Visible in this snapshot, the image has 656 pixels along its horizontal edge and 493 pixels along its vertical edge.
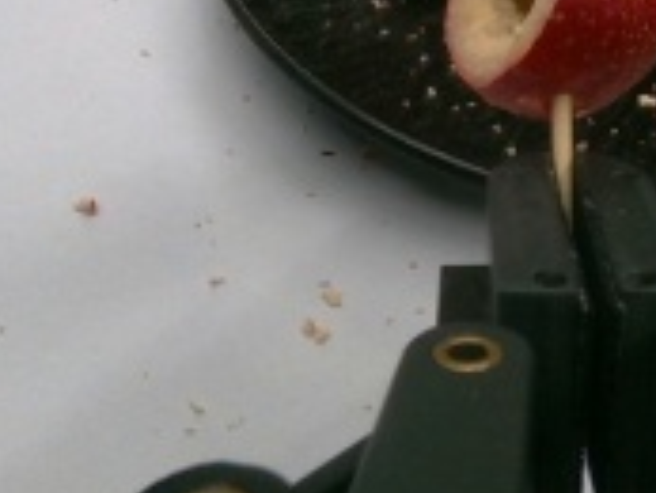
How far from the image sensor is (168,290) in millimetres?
166

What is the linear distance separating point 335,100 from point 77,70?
7.2cm

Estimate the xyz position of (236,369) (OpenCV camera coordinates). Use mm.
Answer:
(-15, 22, 156)

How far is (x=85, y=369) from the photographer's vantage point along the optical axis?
6.16 inches

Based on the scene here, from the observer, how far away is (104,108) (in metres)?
0.195

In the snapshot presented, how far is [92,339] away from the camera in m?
0.160

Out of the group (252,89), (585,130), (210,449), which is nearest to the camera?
(210,449)

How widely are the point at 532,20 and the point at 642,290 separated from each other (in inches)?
1.22

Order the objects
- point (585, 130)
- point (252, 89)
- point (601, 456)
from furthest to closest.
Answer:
point (252, 89), point (585, 130), point (601, 456)

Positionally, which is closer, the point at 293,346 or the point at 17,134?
the point at 293,346

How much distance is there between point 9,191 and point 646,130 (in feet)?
0.445

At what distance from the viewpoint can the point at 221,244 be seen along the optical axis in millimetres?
172

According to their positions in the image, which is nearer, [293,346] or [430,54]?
[293,346]

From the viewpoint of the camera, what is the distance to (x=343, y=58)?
0.178 meters

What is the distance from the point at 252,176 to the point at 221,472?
12.1 centimetres

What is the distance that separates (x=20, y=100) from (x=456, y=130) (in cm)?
9.9

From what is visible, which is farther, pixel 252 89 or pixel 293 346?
pixel 252 89

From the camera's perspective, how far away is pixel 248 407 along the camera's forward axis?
0.497 feet

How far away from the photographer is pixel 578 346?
77mm

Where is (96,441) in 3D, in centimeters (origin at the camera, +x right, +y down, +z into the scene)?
(-3.7, 3.2, 14.9)

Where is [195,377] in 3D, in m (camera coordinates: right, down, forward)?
(-0.023, 0.023, 0.155)

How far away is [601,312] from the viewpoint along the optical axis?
7.8 centimetres
